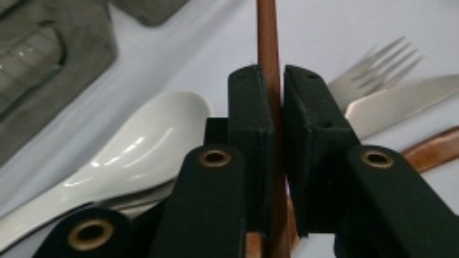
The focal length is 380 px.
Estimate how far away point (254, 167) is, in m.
0.076
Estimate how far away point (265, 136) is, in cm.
7.6
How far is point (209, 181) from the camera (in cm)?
6.4
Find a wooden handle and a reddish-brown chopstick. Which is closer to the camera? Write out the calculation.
Wooden handle: pixel (452, 143), depth ≈ 20.8 cm
Reddish-brown chopstick: pixel (275, 248), depth ≈ 7.6 cm
Depths: 7.6 < 20.8
Closer to the camera: reddish-brown chopstick
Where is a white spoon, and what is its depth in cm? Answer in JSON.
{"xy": [139, 160], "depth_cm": 18.2}
